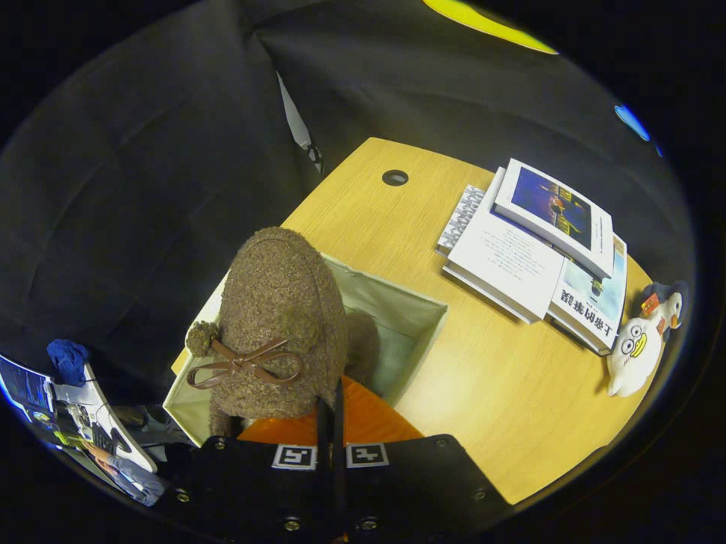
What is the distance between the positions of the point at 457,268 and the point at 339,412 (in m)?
0.29

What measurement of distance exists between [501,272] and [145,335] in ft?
3.63

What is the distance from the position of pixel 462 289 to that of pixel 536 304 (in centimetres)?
12.9

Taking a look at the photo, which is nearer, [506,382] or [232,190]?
[506,382]

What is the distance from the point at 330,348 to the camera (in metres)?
0.12

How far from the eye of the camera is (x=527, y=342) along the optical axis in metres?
0.32

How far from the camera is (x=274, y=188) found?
84.6 cm

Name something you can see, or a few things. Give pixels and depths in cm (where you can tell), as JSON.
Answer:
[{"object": "desk", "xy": [506, 407], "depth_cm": 27.2}, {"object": "open storage box", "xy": [414, 332]}, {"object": "fuzzy brown shoe", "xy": [279, 325], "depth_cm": 10.4}, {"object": "duck toy", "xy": [638, 344]}]

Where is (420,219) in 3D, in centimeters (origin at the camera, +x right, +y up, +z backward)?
(11.0, 11.4, -45.5)

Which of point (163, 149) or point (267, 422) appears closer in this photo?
point (267, 422)

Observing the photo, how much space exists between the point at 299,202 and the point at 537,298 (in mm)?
961

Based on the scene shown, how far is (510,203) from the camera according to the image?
1.066ft

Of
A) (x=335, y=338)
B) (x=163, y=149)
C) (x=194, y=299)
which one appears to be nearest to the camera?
(x=335, y=338)

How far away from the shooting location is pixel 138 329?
0.61 metres

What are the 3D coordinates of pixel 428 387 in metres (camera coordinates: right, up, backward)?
(0.098, -0.185, -0.311)

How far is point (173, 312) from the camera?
738 millimetres

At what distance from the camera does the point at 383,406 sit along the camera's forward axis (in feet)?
0.33

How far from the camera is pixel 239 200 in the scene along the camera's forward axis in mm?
750
